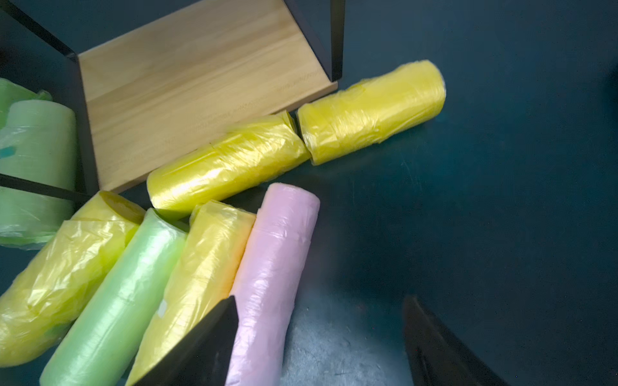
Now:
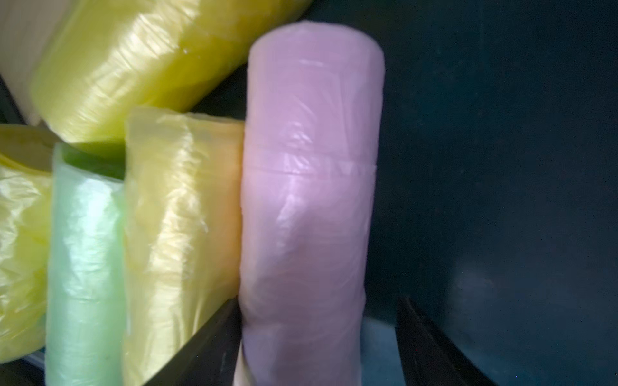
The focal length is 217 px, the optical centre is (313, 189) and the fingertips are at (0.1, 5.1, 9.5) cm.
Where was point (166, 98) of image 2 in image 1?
[218, 197]
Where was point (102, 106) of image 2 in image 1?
[186, 195]
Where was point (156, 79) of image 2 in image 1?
[217, 189]
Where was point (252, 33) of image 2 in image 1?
[262, 179]
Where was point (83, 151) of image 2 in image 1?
[164, 213]
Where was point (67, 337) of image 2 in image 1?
[100, 328]
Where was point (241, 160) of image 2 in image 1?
[252, 229]
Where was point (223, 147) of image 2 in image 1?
[245, 223]
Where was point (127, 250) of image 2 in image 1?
[181, 265]
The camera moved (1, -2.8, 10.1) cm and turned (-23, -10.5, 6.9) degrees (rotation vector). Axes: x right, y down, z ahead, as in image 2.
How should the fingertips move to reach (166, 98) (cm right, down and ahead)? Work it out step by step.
In image 1: (218, 197)
Lens distortion: small
Without the rotation = (218, 197) rotated by (23, 10.5, -6.9) degrees = (255, 118)
Shift in x = 255 − 166 = 89 px
Pixels from centre = 255 − 313 = -58 px
Depth = (focal length × move right − pixels from centre × move ahead) / shift = (217 × 1 − (-58) × 10.1) / 89 = (217 − (-585.8)) / 89 = 802.8 / 89 = 9.0 cm
Right of the camera ≈ -6.2 cm
Down from the camera ≈ -3.5 cm
Offset = (right, down, depth) − fingertips = (-6.2, -3.5, 9.0) − (0.1, 5.1, 9.5) = (-6.3, -8.6, -0.5) cm
Would closing now pinch that exact spot? no
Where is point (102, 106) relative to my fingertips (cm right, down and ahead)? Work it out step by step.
In image 1: (186, 195)
Lens distortion: small
Without the rotation = (186, 195) rotated by (23, 10.5, -6.9) degrees = (226, 120)
Shift in x = 226 − 102 = 124 px
Pixels from centre = 226 − 313 = -87 px
Depth = (focal length × move right − pixels from centre × move ahead) / shift = (217 × 1 − (-87) × 10.1) / 124 = (217 − (-878.7)) / 124 = 1095.7 / 124 = 8.8 cm
Right of the camera ≈ -8.6 cm
Down from the camera ≈ -3.1 cm
Offset = (right, down, depth) − fingertips = (-8.6, -3.1, 8.8) − (0.1, 5.1, 9.5) = (-8.7, -8.2, -0.7) cm
Would closing now pinch that exact spot? no
